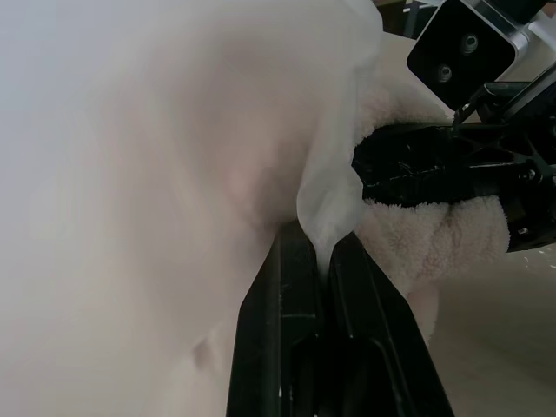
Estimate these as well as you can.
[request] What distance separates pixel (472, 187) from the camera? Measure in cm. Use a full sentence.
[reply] Seen from the camera, pixel (472, 187) lies at a depth of 10.8 cm.
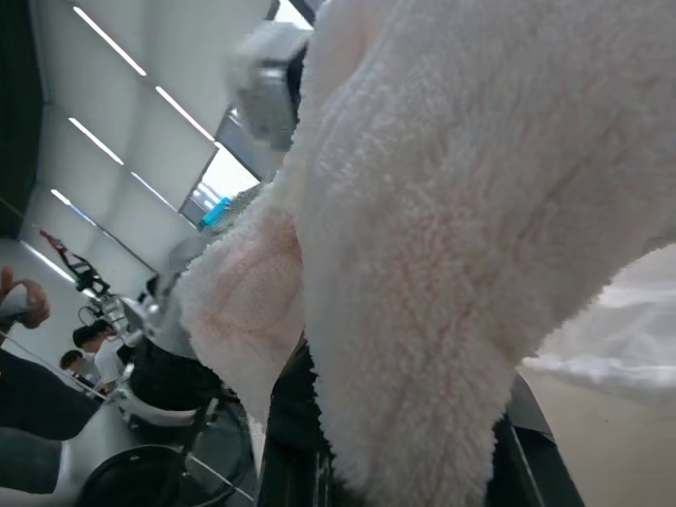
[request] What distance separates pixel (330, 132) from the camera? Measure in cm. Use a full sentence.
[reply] Seen from the camera, pixel (330, 132) lies at a depth of 6.6 cm.
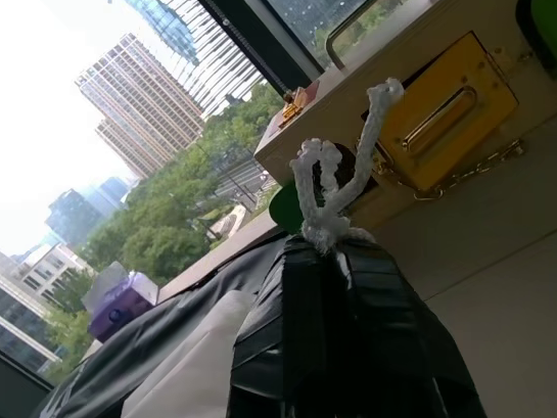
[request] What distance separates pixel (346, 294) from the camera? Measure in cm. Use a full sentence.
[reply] Seen from the camera, pixel (346, 294) lies at a depth of 6.8 cm.
